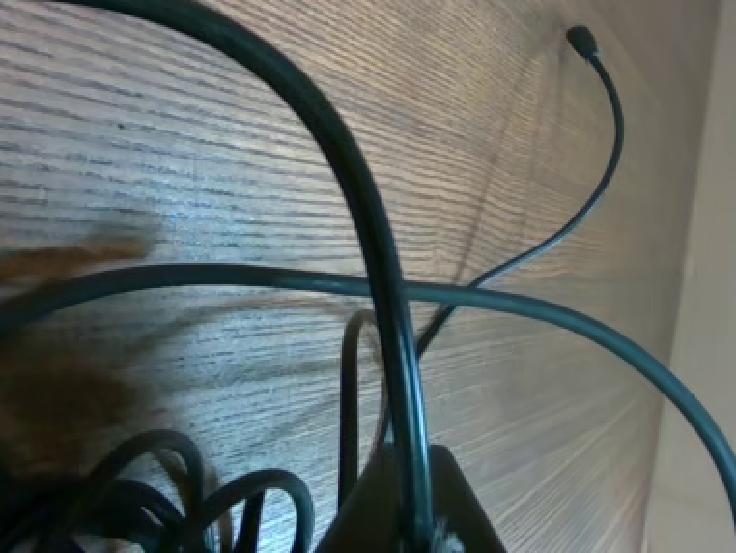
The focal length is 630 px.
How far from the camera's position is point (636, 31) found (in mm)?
368

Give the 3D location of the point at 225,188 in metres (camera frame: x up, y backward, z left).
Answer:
(0.019, -0.139, 0.031)

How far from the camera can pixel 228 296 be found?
14.5cm

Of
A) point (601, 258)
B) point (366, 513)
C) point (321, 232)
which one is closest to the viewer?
point (366, 513)

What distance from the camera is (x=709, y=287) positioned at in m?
0.630

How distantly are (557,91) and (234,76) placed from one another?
0.630 feet

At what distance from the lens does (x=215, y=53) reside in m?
0.131

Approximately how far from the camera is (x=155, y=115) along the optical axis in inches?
4.84

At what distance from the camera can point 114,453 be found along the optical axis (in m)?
0.126

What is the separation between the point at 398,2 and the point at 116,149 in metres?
0.098

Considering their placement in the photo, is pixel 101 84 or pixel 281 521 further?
pixel 281 521

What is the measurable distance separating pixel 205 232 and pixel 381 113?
0.068 m

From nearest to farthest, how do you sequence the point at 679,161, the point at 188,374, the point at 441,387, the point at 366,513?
the point at 366,513 → the point at 188,374 → the point at 441,387 → the point at 679,161

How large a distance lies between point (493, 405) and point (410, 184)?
0.125 m

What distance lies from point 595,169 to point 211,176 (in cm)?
26.8

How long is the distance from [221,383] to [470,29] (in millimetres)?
144

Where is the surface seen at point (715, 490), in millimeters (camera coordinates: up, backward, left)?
(-226, -637, -367)

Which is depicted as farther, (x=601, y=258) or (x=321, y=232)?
(x=601, y=258)

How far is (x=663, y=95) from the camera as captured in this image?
449mm

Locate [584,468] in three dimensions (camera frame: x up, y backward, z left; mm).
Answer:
(-132, -422, -148)

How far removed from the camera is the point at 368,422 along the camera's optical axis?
19.6cm

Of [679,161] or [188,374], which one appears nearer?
[188,374]

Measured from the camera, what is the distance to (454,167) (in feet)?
0.713
